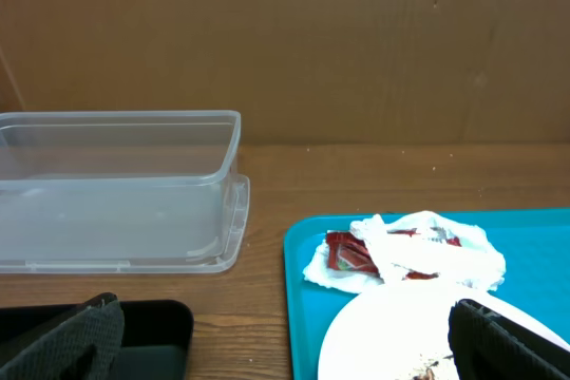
tcp to the teal tray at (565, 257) along the approach axis, how far Approximately 8.6 in
How far apart sideways are the gripper tips and the teal tray, and in what direction? Right by 11.4 in
